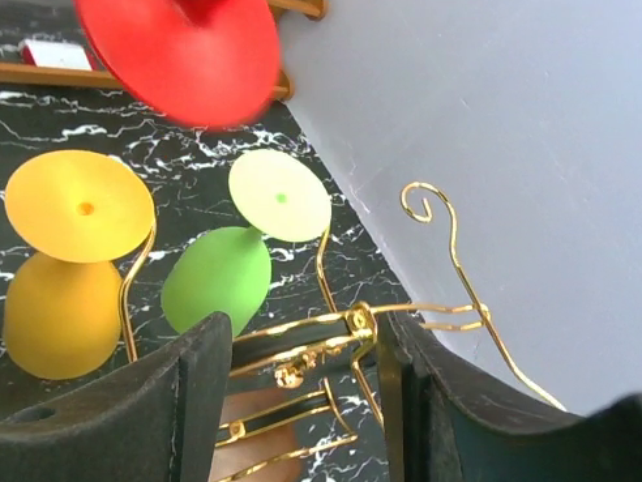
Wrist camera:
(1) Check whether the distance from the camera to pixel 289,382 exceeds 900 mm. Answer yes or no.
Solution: No
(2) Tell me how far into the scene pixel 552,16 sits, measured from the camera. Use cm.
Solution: 61.8 cm
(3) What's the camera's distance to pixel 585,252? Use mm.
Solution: 647 mm
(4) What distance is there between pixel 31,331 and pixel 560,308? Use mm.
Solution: 619 mm
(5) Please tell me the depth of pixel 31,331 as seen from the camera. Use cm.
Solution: 33.8 cm
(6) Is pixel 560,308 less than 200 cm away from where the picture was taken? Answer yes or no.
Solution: Yes
